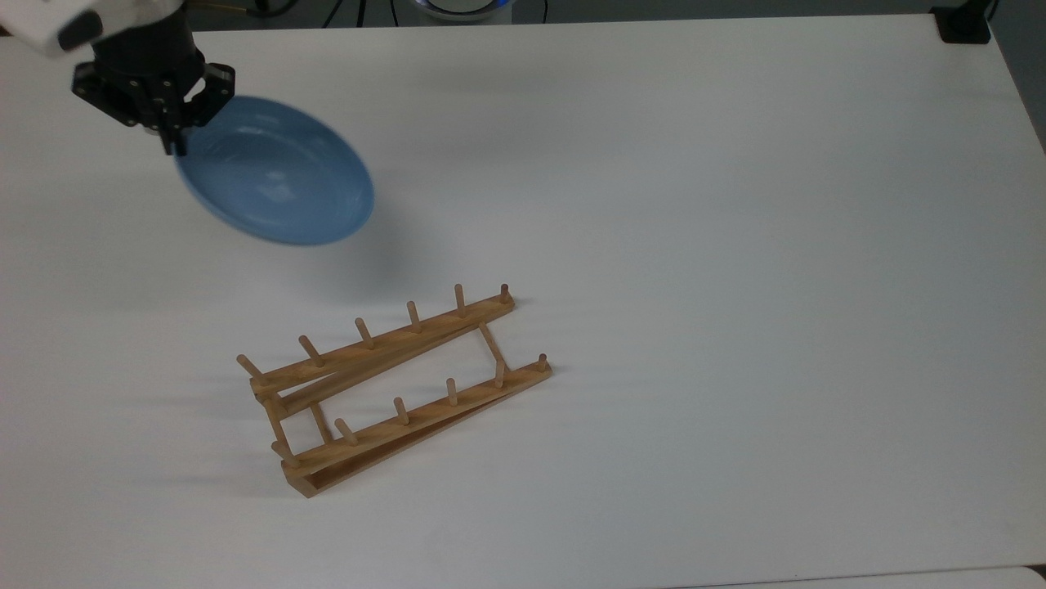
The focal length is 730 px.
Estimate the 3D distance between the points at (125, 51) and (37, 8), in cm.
7.1
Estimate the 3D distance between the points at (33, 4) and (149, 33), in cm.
7.5
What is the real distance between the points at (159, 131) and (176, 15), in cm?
14.3
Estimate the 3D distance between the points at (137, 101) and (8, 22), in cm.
13.8
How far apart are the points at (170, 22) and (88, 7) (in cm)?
6.6
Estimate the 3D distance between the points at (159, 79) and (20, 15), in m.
0.134
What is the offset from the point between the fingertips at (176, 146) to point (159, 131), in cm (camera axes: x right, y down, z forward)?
0.2, -0.7, -3.6
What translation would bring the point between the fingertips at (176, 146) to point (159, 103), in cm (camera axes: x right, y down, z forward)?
0.4, -3.0, -4.1
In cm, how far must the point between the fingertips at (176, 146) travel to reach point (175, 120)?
5.3
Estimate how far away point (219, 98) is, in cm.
63.1
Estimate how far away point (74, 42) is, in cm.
49.1
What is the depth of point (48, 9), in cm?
47.4
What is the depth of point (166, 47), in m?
0.553
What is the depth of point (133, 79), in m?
0.590
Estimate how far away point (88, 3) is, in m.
0.480
